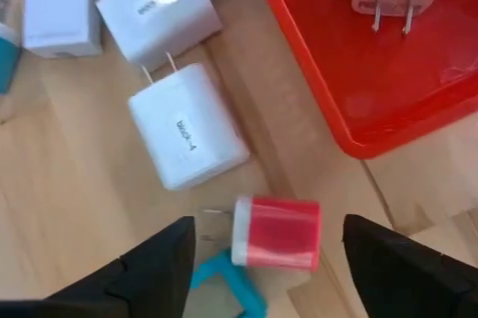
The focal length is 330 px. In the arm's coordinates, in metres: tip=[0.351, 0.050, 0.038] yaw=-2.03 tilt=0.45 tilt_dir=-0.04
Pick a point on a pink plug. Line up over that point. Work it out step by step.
Pink plug: pixel (276, 233)
Going straight down, the gripper lands at: (283, 225)
Gap right in the image ~ -0.003 m
Gap up in the image ~ -0.004 m
Image right, in the arm's axes = (cos(yaw), sin(yaw)) = (cos(-2.03), sin(-2.03)) = (-0.443, -0.896)
Image up, in the arm's axes = (-sin(yaw), cos(yaw)) = (0.896, -0.443)
Move = gap right * image right + gap up * image up = -0.003 * (-0.443, -0.896) + (-0.004) * (0.896, -0.443) = (-0.002, 0.004) m
New position = tip + move = (0.351, 0.050) + (-0.002, 0.004) = (0.349, 0.054) m
Length of the move = sqrt((-0.002)**2 + 0.004**2) = 0.004 m
Lined up before the move (within 0.02 m)? 0.004 < 0.02, so yes
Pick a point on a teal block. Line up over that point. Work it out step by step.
Teal block: pixel (215, 310)
Going straight down, the gripper lands at: (283, 225)
Gap right in the image ~ -0.031 m
Gap up in the image ~ -0.041 m
Image right, in the arm's axes = (cos(yaw), sin(yaw)) = (cos(-2.03), sin(-2.03)) = (-0.443, -0.896)
Image up, in the arm's axes = (-sin(yaw), cos(yaw)) = (0.896, -0.443)
Move = gap right * image right + gap up * image up = -0.031 * (-0.443, -0.896) + (-0.041) * (0.896, -0.443) = (-0.023, 0.046) m
New position = tip + move = (0.351, 0.050) + (-0.023, 0.046) = (0.328, 0.096) m
Length of the move = sqrt((-0.023)**2 + 0.046**2) = 0.051 m
Lined up before the move (within 0.02 m)? 0.051 >= 0.02, so no
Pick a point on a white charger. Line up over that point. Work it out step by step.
White charger: pixel (188, 139)
Going straight down, the gripper lands at: (283, 225)
Gap right in the image ~ -0.039 m
Gap up in the image ~ 0.036 m
Image right, in the arm's axes = (cos(yaw), sin(yaw)) = (cos(-2.03), sin(-2.03)) = (-0.443, -0.896)
Image up, in the arm's axes = (-sin(yaw), cos(yaw)) = (0.896, -0.443)
Move = gap right * image right + gap up * image up = -0.039 * (-0.443, -0.896) + 0.036 * (0.896, -0.443) = (0.050, 0.019) m
New position = tip + move = (0.351, 0.050) + (0.050, 0.019) = (0.401, 0.069) m
Length of the move = sqrt(0.050**2 + 0.019**2) = 0.053 m
Lined up before the move (within 0.02 m)? 0.053 >= 0.02, so no
